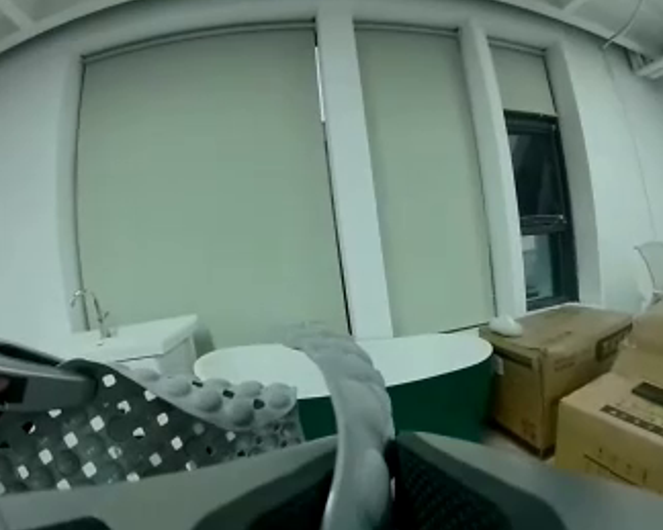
What is the Euclidean distance between pixel (273,195) and pixel (189,361) (meters)? No need to be exact. Digits only.
1.0

camera distance: pixel (189,361) less than pixel (273,195)? Reply YES or NO.
YES

For my depth test, please say which of pixel (342,7) and pixel (537,48) is the farther object.
pixel (537,48)

